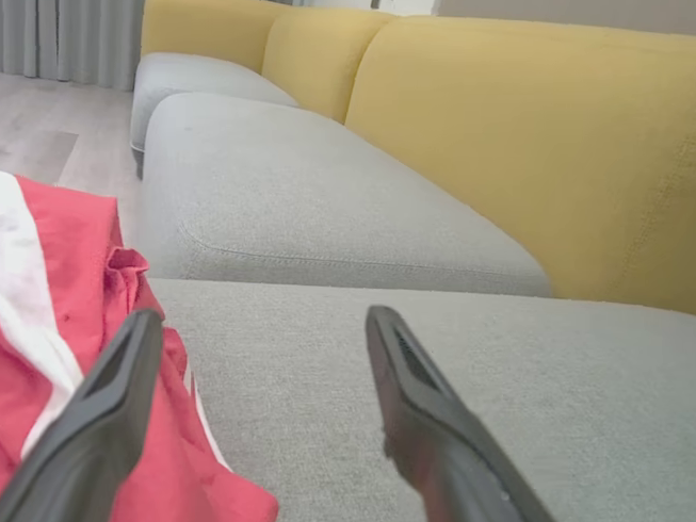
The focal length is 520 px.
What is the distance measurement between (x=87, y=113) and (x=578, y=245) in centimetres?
239.2

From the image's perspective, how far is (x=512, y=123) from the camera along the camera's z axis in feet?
3.248

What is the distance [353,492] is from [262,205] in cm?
49.4

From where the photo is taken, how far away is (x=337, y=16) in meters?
1.873

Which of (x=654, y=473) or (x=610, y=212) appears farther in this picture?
(x=610, y=212)

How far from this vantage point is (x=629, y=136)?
781 millimetres

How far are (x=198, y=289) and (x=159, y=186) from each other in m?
0.459

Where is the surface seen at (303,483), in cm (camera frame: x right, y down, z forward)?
(-2.1, 10.7, 24.6)

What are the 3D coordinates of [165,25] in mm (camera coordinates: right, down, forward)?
(-897, -1172, 2502)

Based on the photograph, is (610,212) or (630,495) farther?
(610,212)

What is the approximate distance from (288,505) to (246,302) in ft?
0.655

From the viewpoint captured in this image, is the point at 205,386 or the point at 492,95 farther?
the point at 492,95

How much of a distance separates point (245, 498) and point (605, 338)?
413 millimetres

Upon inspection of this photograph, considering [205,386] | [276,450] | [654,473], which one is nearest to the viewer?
[276,450]

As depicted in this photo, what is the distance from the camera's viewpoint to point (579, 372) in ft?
1.394

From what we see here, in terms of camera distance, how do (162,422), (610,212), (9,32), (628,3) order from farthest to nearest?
(9,32), (628,3), (610,212), (162,422)

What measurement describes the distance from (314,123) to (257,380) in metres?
1.128

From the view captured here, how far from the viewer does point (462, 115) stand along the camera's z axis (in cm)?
112.8

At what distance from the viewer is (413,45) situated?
1.377 m

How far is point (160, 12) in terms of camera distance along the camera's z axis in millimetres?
2477

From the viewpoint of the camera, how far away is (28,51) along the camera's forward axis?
2940mm

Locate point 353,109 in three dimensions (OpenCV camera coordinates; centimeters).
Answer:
(1.1, -46.5, 164.4)

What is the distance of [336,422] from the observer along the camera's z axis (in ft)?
0.957
